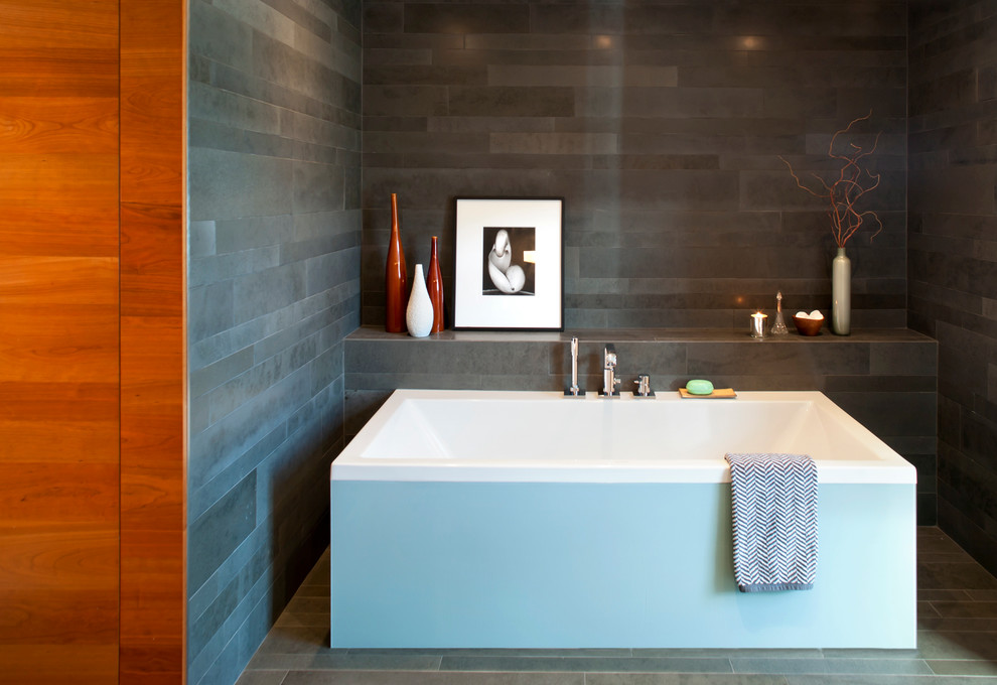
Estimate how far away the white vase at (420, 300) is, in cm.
414.8
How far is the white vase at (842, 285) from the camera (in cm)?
423.0
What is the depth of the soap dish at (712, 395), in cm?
397.7
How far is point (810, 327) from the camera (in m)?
4.180
